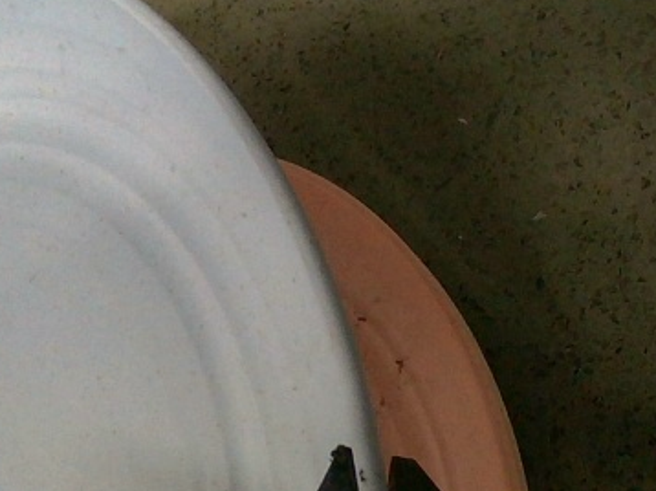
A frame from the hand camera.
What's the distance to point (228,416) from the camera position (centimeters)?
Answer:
12.1 cm
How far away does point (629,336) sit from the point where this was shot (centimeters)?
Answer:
16.5 cm
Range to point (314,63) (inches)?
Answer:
9.3 in
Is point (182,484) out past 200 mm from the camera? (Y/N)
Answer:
N
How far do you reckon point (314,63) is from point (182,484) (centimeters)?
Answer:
15.3 cm
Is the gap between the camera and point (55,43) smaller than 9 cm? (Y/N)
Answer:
N
